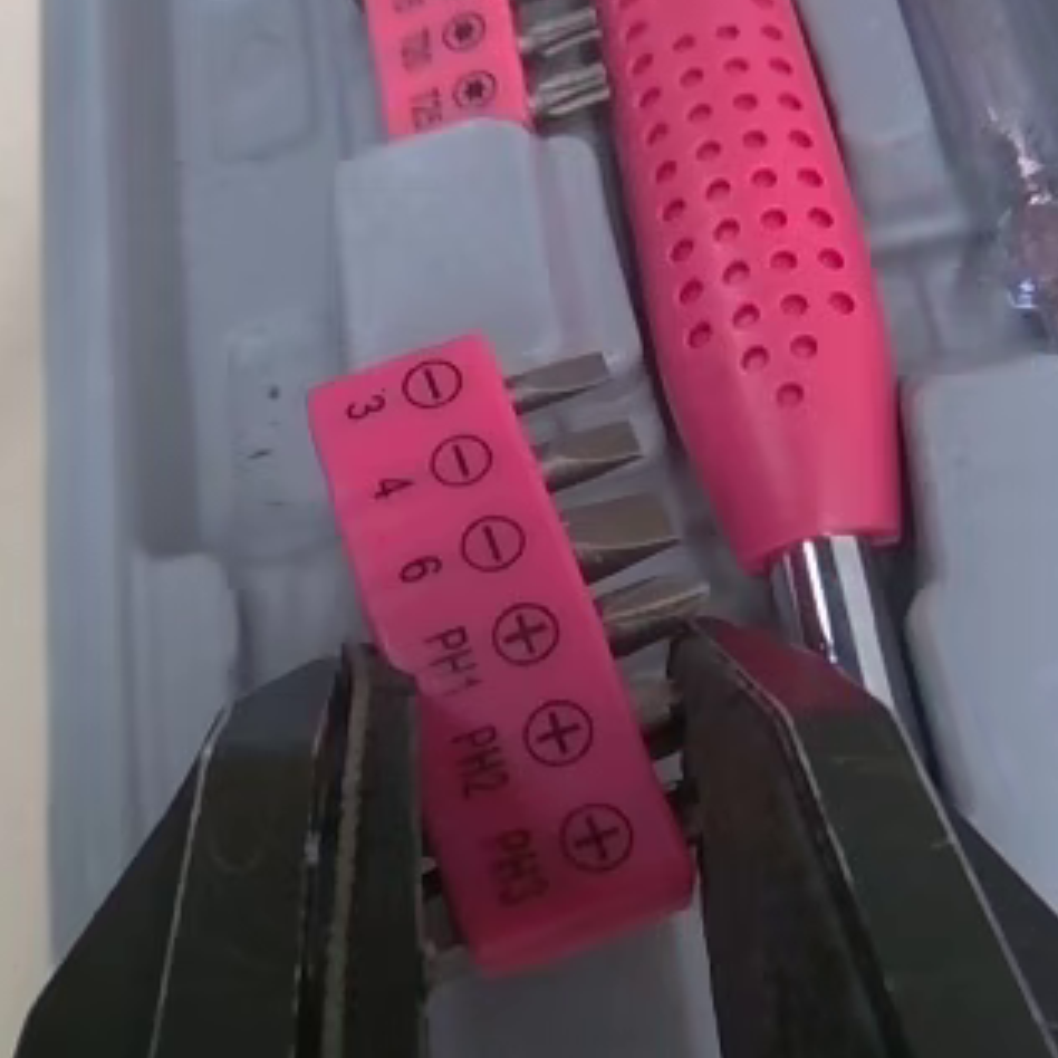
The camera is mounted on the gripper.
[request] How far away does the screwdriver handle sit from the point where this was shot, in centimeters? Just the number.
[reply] 12.6
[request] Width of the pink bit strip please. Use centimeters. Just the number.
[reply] 1.5
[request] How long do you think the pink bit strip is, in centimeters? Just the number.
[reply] 4.8
